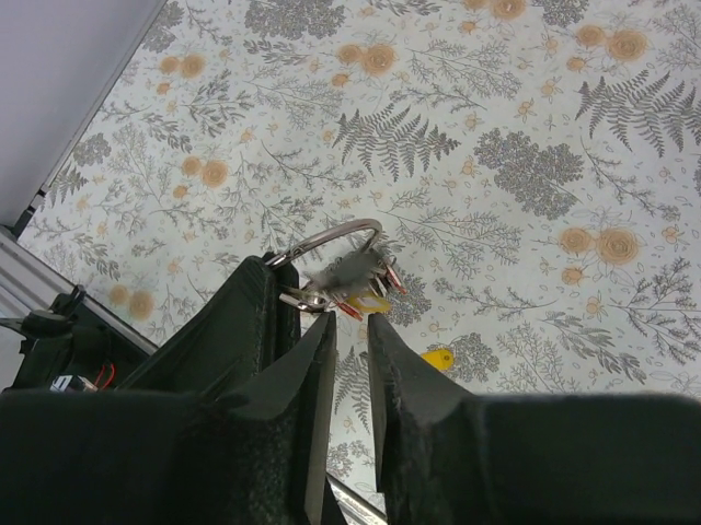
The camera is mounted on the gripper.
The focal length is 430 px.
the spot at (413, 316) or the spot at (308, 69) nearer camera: spot at (413, 316)
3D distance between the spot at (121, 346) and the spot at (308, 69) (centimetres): 44.2
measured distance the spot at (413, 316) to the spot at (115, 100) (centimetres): 55.8
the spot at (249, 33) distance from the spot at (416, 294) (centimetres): 44.9
